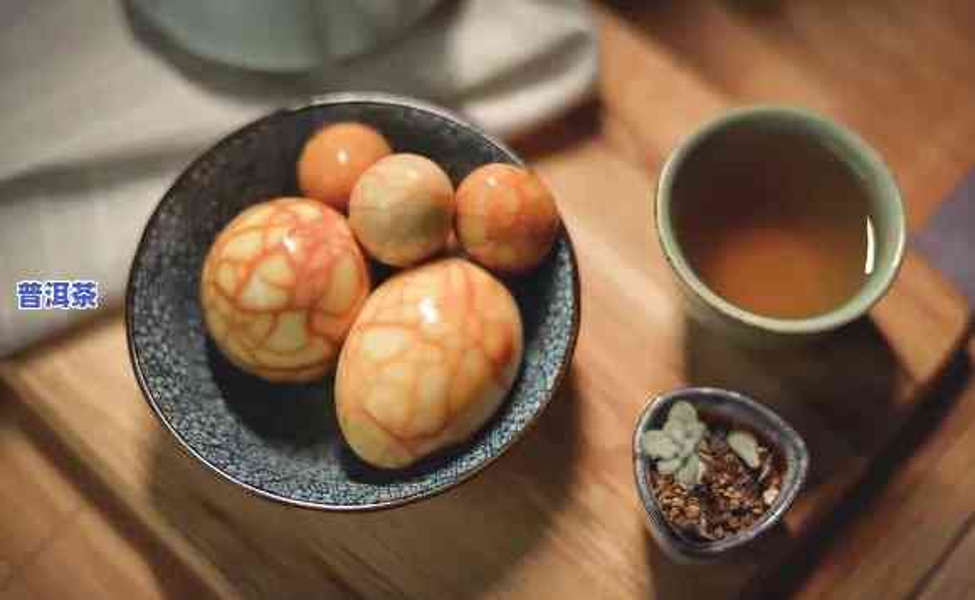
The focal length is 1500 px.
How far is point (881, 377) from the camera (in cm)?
40.5
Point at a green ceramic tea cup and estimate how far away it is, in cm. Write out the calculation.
Location: (738, 147)
Edge pixels: (668, 160), (893, 274)
Span in pixels = sqrt((893 - 668)**2 + (274 - 160)**2) = 252 px
True span ~ 6.6 cm
Distance = focal length * true span / span in pixels = 1500 * 6.6 / 252 = 39.3 cm
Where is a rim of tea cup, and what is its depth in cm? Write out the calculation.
Location: (846, 155)
Edge pixels: (661, 172), (903, 256)
Span in pixels = sqrt((903 - 661)**2 + (256 - 172)**2) = 256 px
True span ~ 6.7 cm
Distance = focal length * true span / span in pixels = 1500 * 6.7 / 256 = 39.3 cm
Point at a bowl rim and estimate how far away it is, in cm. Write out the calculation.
Location: (234, 136)
Edge pixels: (190, 163), (500, 456)
Span in pixels = sqrt((500 - 190)**2 + (456 - 163)**2) = 427 px
True span ~ 11.4 cm
Distance = focal length * true span / span in pixels = 1500 * 11.4 / 427 = 40.0 cm
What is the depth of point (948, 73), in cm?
50.1
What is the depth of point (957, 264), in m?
0.477
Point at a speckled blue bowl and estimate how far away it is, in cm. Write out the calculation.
Location: (305, 414)
Edge pixels: (130, 293), (567, 360)
Span in pixels = sqrt((567 - 130)**2 + (360 - 293)**2) = 442 px
True span ~ 11.6 cm
Distance = focal length * true span / span in pixels = 1500 * 11.6 / 442 = 39.4 cm
